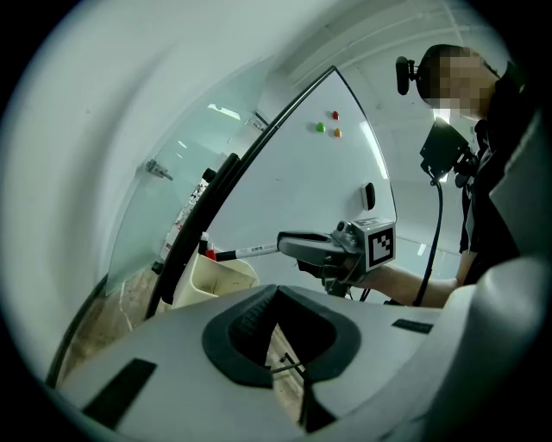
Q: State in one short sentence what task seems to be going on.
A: Someone seems to be using a hand-held gripper to move a marker into or out of a container by a whiteboard.
Q: I want to know how far the spot at pixel 303,125 is from the camera. In metres, please.
A: 0.28
Q: need distance the holder seen at 222,274 to the spot at pixel 291,158
In metres, please.
A: 0.28
Q: The spot at pixel 291,158 nearer to the lens than the spot at pixel 241,117?
A: yep
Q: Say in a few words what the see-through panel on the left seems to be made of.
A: Clear or frosted glass
Q: Is the holder seen at 222,274 or the spot at pixel 359,207 the nearer one?
A: holder seen at 222,274
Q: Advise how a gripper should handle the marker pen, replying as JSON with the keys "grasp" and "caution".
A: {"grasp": "close the jaws gently around the middle of the barrel", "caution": "avoid squeezing too hard or touching the tip if it is uncapped"}
